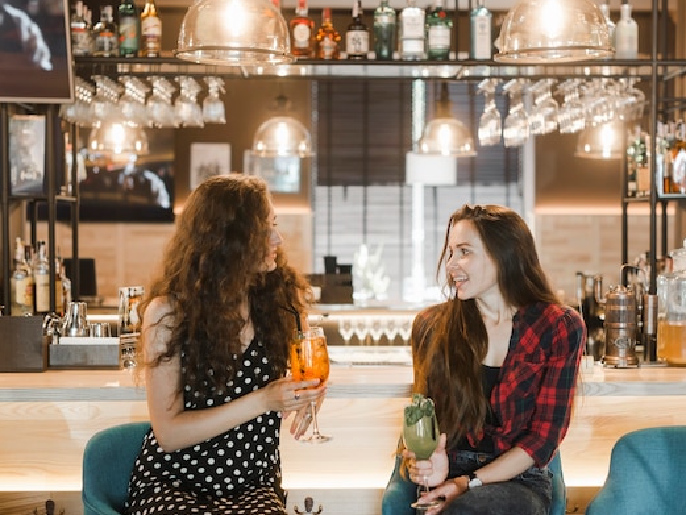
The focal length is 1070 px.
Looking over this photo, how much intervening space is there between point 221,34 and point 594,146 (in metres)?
3.28

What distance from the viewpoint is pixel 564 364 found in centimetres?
286

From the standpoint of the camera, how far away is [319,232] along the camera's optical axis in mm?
9085

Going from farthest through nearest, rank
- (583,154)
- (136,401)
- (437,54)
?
(583,154), (437,54), (136,401)

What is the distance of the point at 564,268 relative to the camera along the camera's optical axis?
8762 millimetres

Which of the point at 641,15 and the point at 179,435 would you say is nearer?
the point at 179,435

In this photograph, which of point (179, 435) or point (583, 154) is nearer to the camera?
point (179, 435)

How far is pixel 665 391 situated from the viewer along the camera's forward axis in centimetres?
356

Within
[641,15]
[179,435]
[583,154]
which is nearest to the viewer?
[179,435]

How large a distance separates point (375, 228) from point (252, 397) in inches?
257

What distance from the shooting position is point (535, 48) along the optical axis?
3.13 meters

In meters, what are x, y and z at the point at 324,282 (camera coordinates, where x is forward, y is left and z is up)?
(6.57, 0.11, -0.15)

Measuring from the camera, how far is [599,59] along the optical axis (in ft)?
14.9

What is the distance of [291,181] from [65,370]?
5226 millimetres

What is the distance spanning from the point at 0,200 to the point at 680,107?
302 centimetres

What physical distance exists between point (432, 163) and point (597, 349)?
3.75 m

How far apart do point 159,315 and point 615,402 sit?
1722mm

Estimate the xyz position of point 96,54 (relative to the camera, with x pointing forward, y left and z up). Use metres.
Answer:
(4.56, 1.04, 0.86)

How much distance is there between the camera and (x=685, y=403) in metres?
3.70

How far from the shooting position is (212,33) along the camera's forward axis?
3.08 m

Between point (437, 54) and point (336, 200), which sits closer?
point (437, 54)

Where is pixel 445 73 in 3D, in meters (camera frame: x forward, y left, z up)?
(5.03, -0.48, 0.86)

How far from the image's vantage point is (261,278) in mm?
2933
